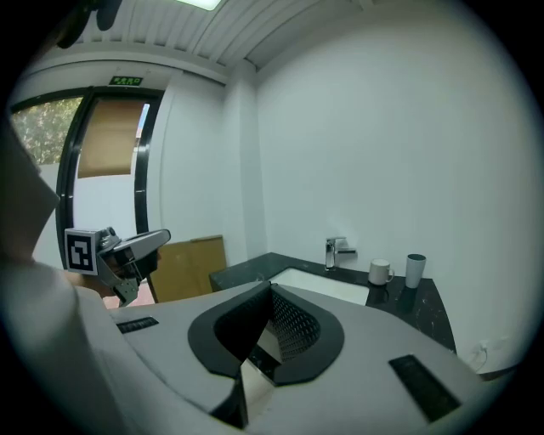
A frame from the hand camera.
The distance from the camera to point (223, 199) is 1181mm.
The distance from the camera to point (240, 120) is 958mm.
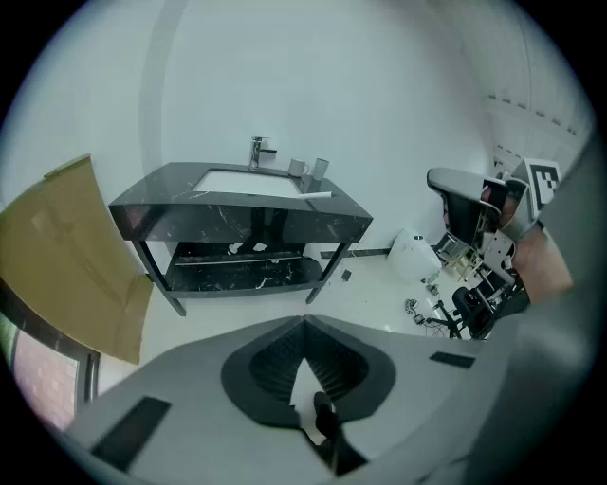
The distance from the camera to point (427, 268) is 1375mm.
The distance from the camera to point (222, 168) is 691mm.
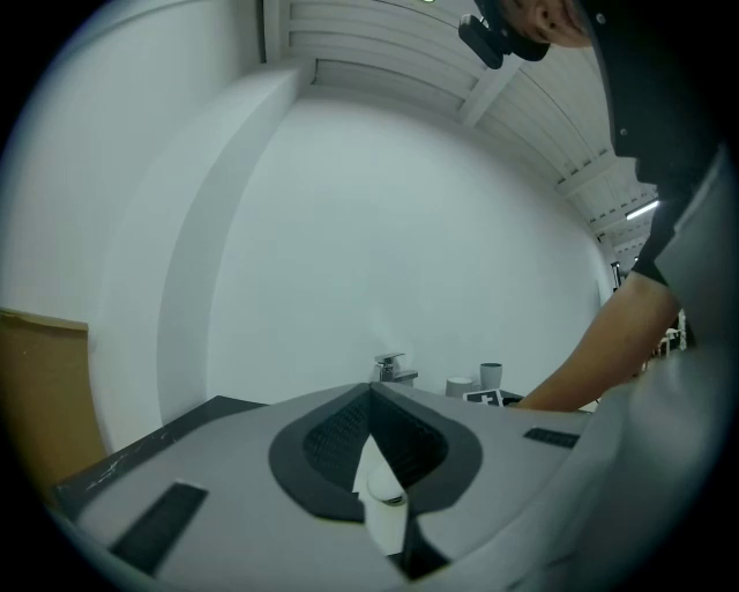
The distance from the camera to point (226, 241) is 489mm.
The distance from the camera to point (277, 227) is 542mm.
